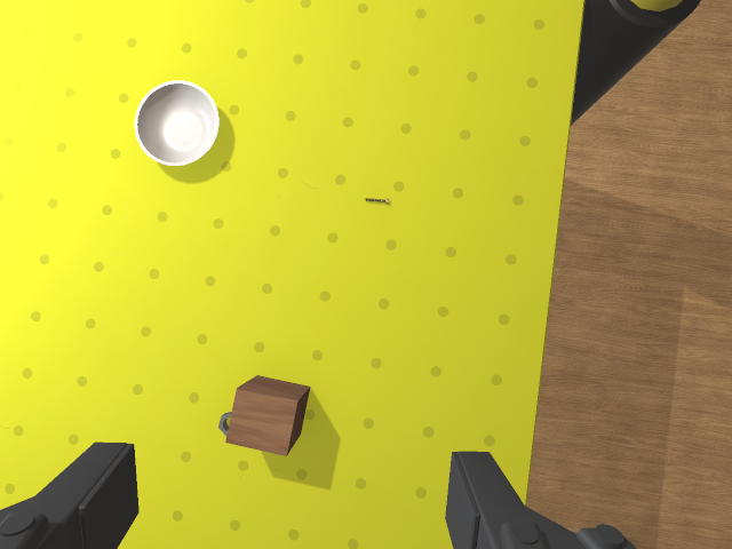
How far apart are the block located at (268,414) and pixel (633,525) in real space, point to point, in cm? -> About 106.8 cm.
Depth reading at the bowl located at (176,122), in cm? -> 46.0 cm, roughly.
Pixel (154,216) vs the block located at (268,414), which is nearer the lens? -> It's the block located at (268,414).
